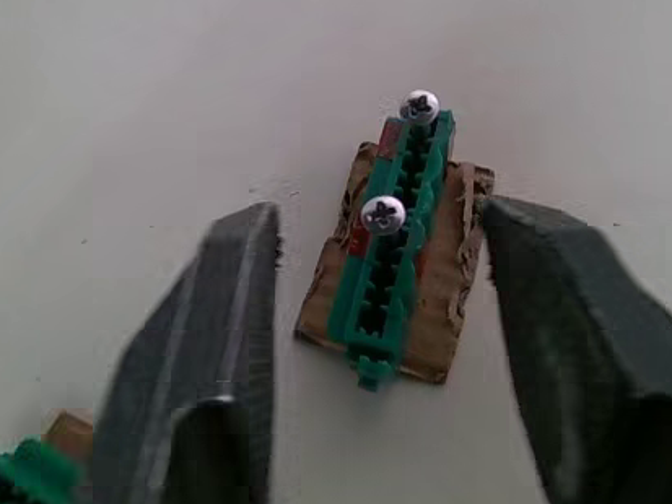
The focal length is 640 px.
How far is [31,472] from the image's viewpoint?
0.348ft

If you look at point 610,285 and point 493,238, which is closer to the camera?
point 610,285

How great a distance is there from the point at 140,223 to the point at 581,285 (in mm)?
94

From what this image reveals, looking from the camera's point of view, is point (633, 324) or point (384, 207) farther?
point (384, 207)

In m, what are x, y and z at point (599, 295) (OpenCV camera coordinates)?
(0.028, 0.004, 0.069)

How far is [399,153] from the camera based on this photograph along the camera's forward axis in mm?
122

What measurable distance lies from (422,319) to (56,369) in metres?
0.073

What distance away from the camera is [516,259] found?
87mm

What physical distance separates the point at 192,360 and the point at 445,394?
6.4cm

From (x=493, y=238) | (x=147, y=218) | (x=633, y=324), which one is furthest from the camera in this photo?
(x=147, y=218)

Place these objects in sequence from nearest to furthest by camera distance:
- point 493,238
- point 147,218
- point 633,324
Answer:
1. point 633,324
2. point 493,238
3. point 147,218

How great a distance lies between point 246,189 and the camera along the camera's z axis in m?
0.135

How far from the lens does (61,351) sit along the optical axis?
128 millimetres

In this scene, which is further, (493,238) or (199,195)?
(199,195)

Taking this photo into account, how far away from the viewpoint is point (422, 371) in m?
0.117

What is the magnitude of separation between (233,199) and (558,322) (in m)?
0.079

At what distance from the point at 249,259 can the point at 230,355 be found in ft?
0.048

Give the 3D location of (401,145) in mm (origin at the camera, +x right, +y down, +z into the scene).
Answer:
(12, -21, 122)

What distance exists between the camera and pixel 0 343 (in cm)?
13.0

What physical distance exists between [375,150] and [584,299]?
0.069 metres

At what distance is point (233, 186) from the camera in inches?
5.32

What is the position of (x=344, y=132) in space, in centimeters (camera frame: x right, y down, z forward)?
(0.2, -2.6, 13.8)

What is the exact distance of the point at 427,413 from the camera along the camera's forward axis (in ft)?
0.381
